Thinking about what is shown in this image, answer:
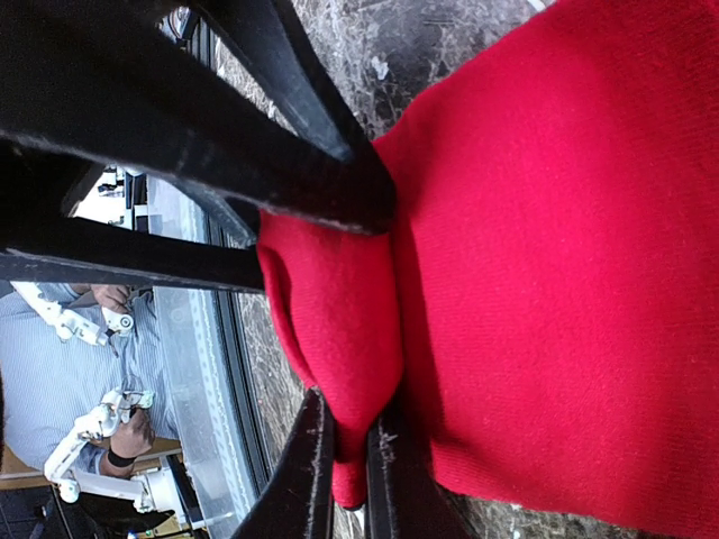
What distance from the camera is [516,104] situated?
5.3 cm

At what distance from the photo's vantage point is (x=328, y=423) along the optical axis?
0.07 m

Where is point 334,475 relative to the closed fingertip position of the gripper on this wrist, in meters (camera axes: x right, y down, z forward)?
(-0.004, 0.012, -0.009)

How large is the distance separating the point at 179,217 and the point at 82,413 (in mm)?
766

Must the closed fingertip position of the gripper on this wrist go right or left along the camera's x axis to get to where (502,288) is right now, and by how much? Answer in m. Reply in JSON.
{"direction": "right", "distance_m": 0.024}

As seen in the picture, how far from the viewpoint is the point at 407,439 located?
0.06 m

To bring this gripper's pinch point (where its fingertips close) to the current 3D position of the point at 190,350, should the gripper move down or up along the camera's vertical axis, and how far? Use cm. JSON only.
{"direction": "down", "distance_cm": 4.4}

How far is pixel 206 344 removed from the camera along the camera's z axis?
0.26 metres

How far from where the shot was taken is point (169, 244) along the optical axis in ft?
0.26

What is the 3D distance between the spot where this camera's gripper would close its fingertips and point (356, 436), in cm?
1.1

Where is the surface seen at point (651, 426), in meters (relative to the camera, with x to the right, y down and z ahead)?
(0.042, 0.022, 0.039)

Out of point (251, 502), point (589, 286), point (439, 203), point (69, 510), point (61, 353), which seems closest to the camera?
point (589, 286)

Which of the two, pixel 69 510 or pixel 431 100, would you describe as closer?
pixel 431 100

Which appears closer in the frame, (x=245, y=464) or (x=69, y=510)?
(x=245, y=464)

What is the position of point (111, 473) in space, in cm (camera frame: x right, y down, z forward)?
(-61.2, 52.5, 77.2)

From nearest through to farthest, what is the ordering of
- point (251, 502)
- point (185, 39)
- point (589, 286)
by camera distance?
point (589, 286), point (251, 502), point (185, 39)

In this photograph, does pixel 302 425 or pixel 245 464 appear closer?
pixel 302 425

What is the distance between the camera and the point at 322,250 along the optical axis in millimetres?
75

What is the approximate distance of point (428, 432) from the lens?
75 millimetres

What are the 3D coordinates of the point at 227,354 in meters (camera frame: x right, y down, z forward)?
(-0.076, 0.053, 0.230)

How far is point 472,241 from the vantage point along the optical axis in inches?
2.51

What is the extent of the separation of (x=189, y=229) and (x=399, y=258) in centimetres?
24.3

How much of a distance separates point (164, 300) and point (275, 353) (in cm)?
38.3

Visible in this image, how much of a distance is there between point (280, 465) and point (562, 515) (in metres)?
0.05

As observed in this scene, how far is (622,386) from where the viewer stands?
0.142 ft

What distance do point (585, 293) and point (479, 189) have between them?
0.081 feet

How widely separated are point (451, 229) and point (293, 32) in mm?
46
